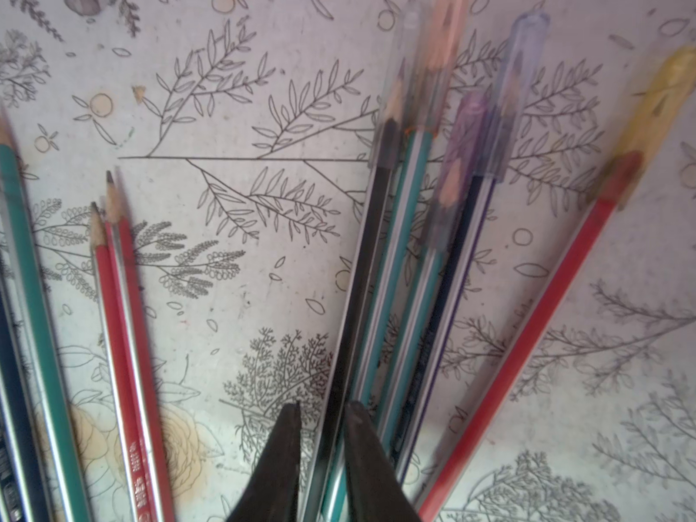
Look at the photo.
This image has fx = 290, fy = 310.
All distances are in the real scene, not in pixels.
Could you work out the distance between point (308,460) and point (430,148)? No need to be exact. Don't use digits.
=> twelve centimetres
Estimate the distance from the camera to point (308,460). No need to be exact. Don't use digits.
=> eleven centimetres
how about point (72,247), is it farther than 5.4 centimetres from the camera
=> yep
